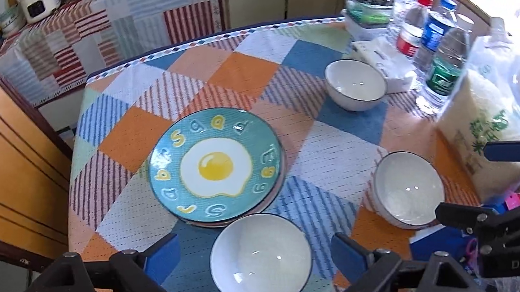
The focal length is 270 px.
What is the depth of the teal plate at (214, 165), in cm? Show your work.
Physical span ≈ 19.8 cm
Edges: (152, 190), (277, 140)
Span in pixels = √((277 − 152)² + (190 − 140)²) = 135 px
Depth = focal length × physical span ÷ span in pixels = 270 × 19.8 ÷ 135 = 39.6 cm
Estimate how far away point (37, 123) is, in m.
0.524
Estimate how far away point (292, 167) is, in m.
0.428
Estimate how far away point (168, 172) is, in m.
0.402
